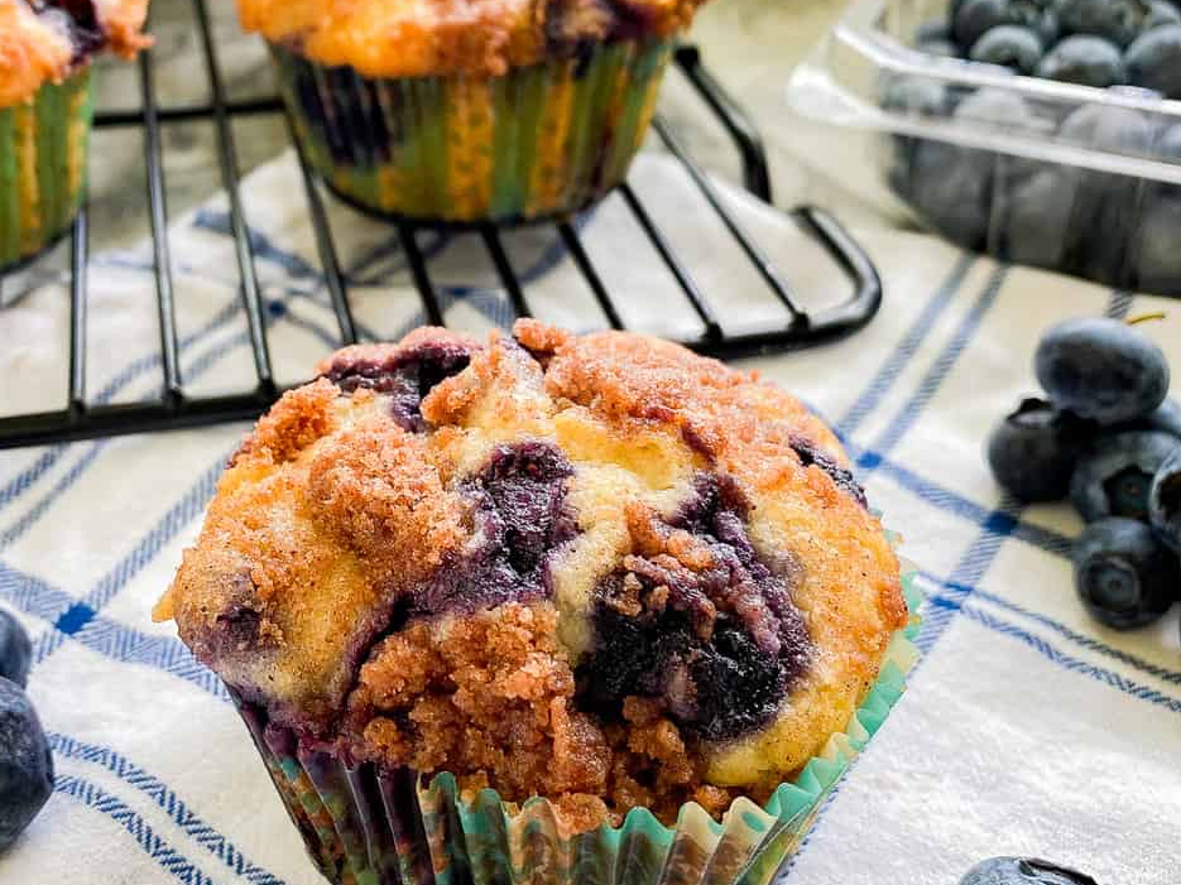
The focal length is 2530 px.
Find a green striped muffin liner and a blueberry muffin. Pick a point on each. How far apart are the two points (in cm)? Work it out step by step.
Green striped muffin liner: pixel (545, 869), depth ≈ 23.2 cm
Blueberry muffin: pixel (545, 636), depth ≈ 23.1 cm
Gap across the image ≈ 2.1 cm
Depth gap = 23.2 − 23.1 = 0.1 cm
Straight-line distance = √(gap across the image² + depth gap²) = √(2.1² + 0.1²) = 2.1 cm
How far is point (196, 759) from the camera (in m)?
0.27
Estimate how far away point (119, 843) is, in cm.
25.7
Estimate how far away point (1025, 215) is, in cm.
34.5
